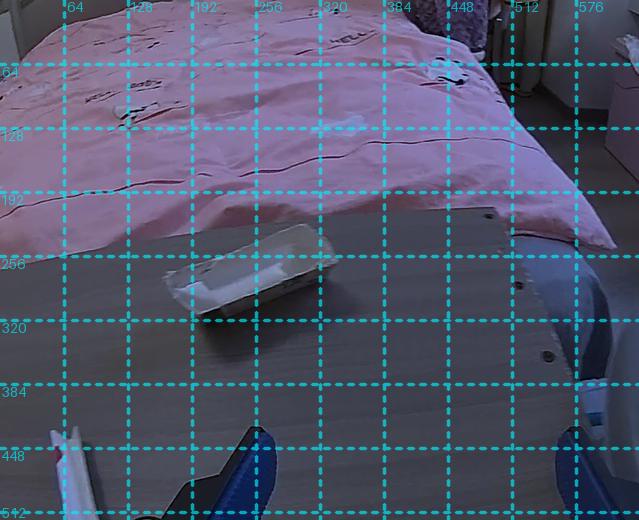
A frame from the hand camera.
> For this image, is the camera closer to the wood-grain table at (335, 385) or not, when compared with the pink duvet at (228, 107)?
Yes.
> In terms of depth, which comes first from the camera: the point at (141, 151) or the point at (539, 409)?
The point at (539, 409).
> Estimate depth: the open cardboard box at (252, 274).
About 0.246 m.
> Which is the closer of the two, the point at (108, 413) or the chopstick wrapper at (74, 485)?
The chopstick wrapper at (74, 485).
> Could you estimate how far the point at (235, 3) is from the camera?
About 1.659 m.
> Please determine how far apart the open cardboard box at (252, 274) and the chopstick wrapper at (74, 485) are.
About 0.138 m.
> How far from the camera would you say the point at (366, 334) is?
About 0.246 m.
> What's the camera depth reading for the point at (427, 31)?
About 1.372 m.
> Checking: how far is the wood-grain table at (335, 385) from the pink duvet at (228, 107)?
About 0.631 m.
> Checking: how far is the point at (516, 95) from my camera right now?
About 2.044 m.
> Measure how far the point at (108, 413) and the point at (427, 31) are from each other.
About 1.469 m.
